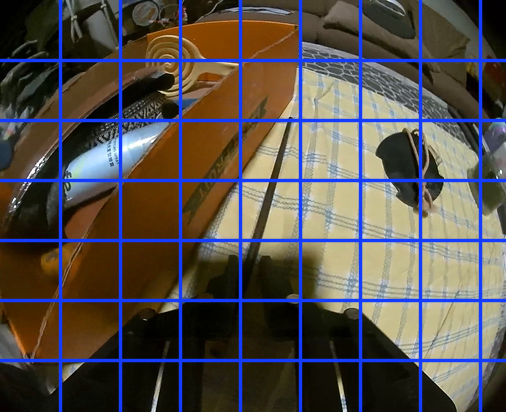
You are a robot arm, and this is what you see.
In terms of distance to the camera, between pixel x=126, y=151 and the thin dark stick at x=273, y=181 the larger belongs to the thin dark stick at x=273, y=181.
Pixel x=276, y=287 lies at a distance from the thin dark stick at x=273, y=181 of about 86 mm.
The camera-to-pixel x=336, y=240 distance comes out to 131 mm.
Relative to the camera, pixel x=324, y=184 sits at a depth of 149 mm.
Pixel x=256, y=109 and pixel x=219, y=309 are 115 mm apart.
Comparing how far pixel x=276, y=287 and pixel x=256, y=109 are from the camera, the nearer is pixel x=276, y=287.
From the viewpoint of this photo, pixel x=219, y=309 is 73 mm away.
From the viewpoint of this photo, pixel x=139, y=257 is 68 mm away.
